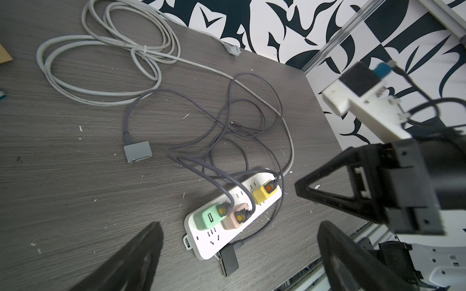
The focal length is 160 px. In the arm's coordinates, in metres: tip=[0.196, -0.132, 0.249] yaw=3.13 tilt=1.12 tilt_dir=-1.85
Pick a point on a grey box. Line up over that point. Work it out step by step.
Grey box: pixel (138, 152)
Where the gripper would land: (167, 246)
Gap right in the image ≈ -0.083 m
Gap up in the image ≈ 0.134 m
Image right, in the arm's axes = (cos(yaw), sin(yaw)) = (cos(3.13), sin(3.13)) = (-1.000, 0.012)
Image up, in the arm's axes = (-sin(yaw), cos(yaw)) = (-0.012, -1.000)
Move = gap right * image right + gap up * image up = -0.083 * (-1.000, 0.012) + 0.134 * (-0.012, -1.000) = (0.081, -0.135) m
New position = tip + move = (0.196, -0.132) + (0.081, -0.135) = (0.277, -0.267) m
Distance to move = sqrt(0.081^2 + (-0.135)^2) = 0.157 m
Lined up to begin with (within 0.02 m)? 0.157 >= 0.02, so no
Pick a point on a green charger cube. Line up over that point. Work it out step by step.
Green charger cube: pixel (207, 217)
Where the gripper would land: (167, 246)
Gap right in the image ≈ 0.040 m
Gap up in the image ≈ 0.034 m
Image right, in the arm's axes = (cos(yaw), sin(yaw)) = (cos(3.13), sin(3.13)) = (-1.000, 0.012)
Image up, in the arm's axes = (-sin(yaw), cos(yaw)) = (-0.012, -1.000)
Move = gap right * image right + gap up * image up = 0.040 * (-1.000, 0.012) + 0.034 * (-0.012, -1.000) = (-0.040, -0.034) m
New position = tip + move = (0.196, -0.132) + (-0.040, -0.034) = (0.156, -0.166) m
Distance to move = sqrt((-0.040)^2 + (-0.034)^2) = 0.052 m
Lined up to begin with (within 0.02 m)? 0.052 >= 0.02, so no
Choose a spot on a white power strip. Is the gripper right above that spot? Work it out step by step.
White power strip: pixel (206, 241)
Where the gripper would land: (167, 246)
Gap right in the image ≈ 0.058 m
Gap up in the image ≈ 0.007 m
Image right, in the arm's axes = (cos(yaw), sin(yaw)) = (cos(3.13), sin(3.13)) = (-1.000, 0.012)
Image up, in the arm's axes = (-sin(yaw), cos(yaw)) = (-0.012, -1.000)
Move = gap right * image right + gap up * image up = 0.058 * (-1.000, 0.012) + 0.007 * (-0.012, -1.000) = (-0.058, -0.006) m
New position = tip + move = (0.196, -0.132) + (-0.058, -0.006) = (0.138, -0.138) m
Distance to move = sqrt((-0.058)^2 + (-0.006)^2) = 0.058 m
Lined up (within 0.02 m)? 0.058 >= 0.02, so no
